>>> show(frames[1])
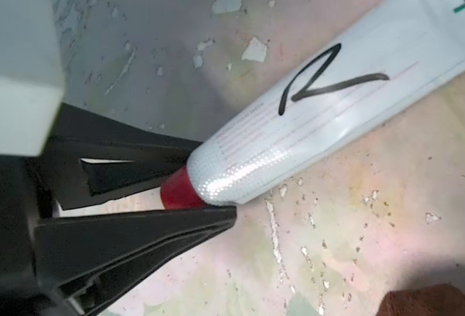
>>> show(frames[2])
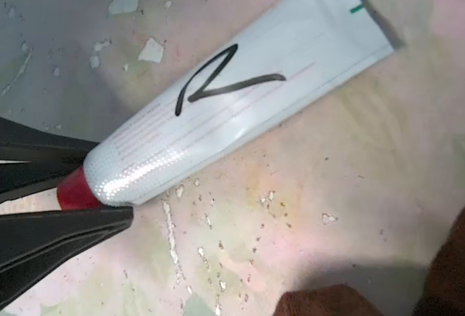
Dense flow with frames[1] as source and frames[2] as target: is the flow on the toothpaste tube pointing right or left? left
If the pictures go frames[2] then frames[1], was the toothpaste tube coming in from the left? yes
